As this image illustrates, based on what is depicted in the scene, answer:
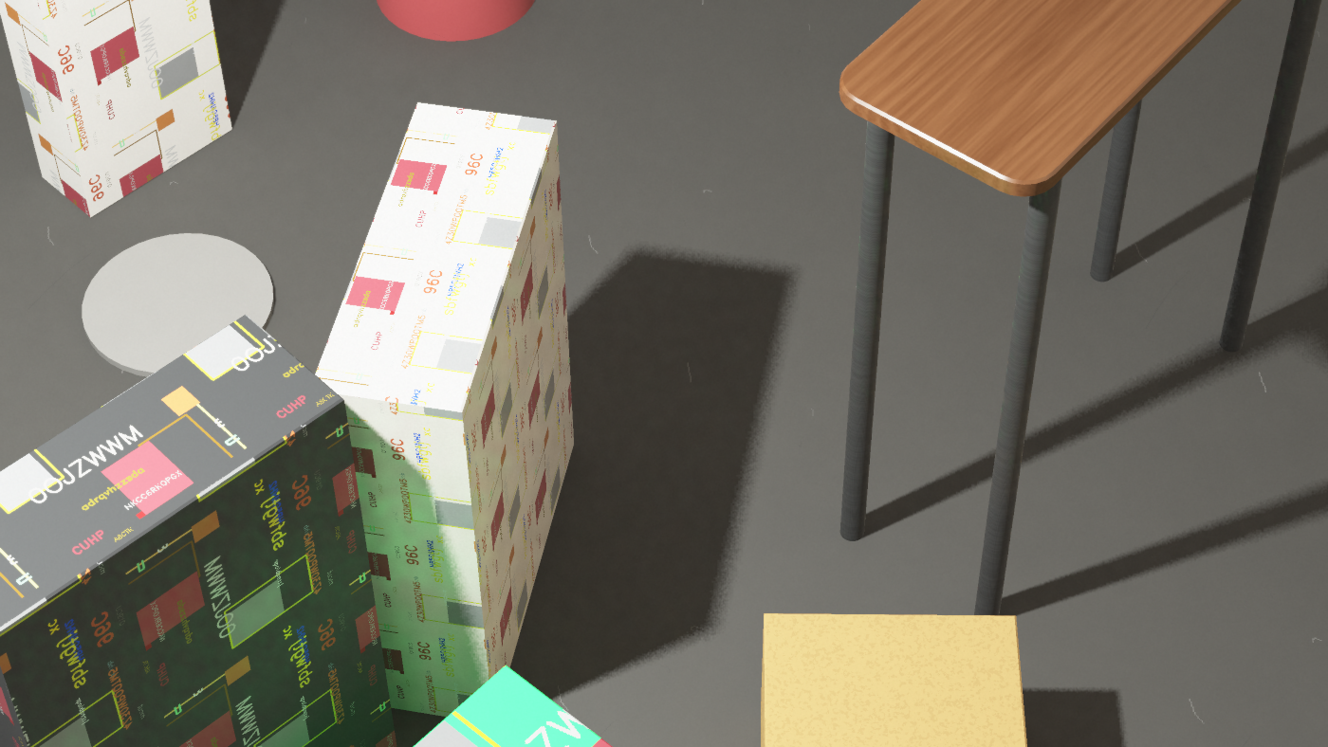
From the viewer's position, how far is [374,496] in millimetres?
1023

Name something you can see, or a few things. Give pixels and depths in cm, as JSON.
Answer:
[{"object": "coaster", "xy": [172, 299], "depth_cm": 128.6}]

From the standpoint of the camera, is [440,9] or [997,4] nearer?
[997,4]

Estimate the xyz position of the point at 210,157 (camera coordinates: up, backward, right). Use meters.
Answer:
(0.109, -1.355, -0.230)

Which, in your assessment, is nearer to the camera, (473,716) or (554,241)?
(473,716)

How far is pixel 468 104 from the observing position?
4.526 ft

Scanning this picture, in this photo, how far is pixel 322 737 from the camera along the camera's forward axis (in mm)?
1073

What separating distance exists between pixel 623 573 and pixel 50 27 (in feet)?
1.207

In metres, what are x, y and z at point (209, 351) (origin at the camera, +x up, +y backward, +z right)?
(0.008, -0.968, -0.164)

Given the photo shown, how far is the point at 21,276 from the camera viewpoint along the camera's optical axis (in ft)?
4.272

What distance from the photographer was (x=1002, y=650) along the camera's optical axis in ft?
3.479

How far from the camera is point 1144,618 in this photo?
45.73 inches

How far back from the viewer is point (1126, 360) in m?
1.260

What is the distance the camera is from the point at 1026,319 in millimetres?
1013

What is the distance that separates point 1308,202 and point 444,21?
1.483 feet

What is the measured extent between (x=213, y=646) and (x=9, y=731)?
80 millimetres

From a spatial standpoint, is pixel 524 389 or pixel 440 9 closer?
pixel 524 389

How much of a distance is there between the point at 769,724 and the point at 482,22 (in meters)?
0.507
